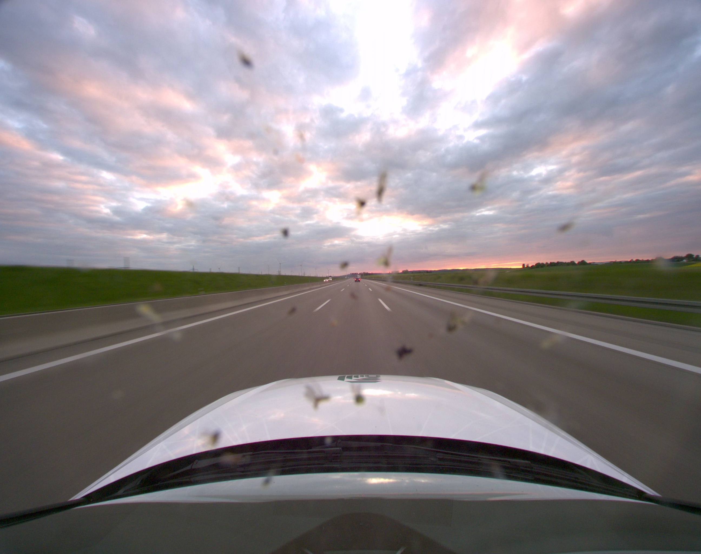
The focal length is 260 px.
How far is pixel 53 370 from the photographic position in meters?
4.49

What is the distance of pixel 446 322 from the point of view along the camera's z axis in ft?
27.8

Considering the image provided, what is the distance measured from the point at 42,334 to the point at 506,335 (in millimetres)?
10691

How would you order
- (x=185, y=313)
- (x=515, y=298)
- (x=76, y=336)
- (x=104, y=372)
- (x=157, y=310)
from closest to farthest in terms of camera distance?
(x=104, y=372)
(x=76, y=336)
(x=157, y=310)
(x=185, y=313)
(x=515, y=298)

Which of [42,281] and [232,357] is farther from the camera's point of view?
[42,281]

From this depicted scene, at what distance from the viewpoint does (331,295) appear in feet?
71.3

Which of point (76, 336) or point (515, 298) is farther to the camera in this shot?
point (515, 298)

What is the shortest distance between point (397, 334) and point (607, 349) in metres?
4.21

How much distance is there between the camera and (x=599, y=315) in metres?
9.24

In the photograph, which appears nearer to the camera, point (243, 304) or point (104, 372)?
point (104, 372)

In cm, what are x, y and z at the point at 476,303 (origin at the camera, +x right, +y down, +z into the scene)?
(636, 147, 1381)

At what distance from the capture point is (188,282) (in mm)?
46833

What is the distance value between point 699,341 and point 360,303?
39.9 feet

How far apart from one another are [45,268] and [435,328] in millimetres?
41088

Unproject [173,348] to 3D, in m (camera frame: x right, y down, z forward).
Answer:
(-4.02, 1.60, 5.80)

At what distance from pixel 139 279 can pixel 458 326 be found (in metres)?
44.9

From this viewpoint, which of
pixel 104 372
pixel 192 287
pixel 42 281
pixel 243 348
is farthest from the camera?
pixel 192 287

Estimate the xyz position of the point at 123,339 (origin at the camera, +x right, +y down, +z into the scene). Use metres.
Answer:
(-5.89, 1.62, 6.66)

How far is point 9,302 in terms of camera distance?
2159 cm

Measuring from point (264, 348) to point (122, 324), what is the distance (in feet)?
17.0

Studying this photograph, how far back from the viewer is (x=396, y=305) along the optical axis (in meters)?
13.6

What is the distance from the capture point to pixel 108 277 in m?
33.1

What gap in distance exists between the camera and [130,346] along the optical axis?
236 inches
